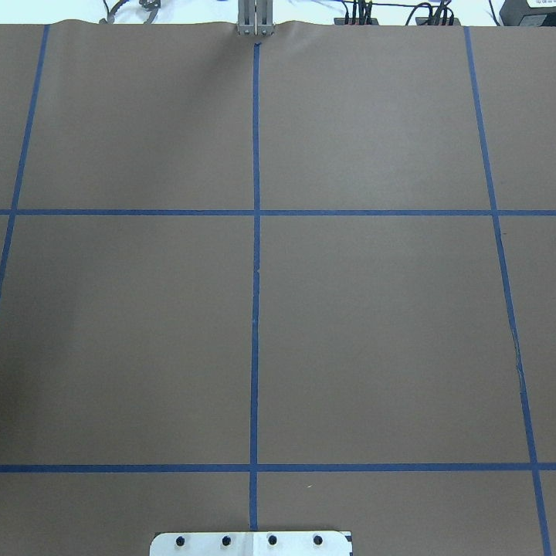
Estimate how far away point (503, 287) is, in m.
0.857
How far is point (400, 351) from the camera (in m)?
0.820
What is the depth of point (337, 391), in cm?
79.8
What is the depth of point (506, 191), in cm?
92.6
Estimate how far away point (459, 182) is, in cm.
92.9
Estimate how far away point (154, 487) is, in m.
0.750
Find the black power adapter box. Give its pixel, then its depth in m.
(514, 13), 1.142 m
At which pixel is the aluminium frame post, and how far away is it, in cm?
(255, 18), 98.7 cm
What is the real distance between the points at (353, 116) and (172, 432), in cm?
62.3
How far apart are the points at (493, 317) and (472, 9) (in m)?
0.760
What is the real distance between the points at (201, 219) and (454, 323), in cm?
43.5
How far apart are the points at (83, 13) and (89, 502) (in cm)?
101.3
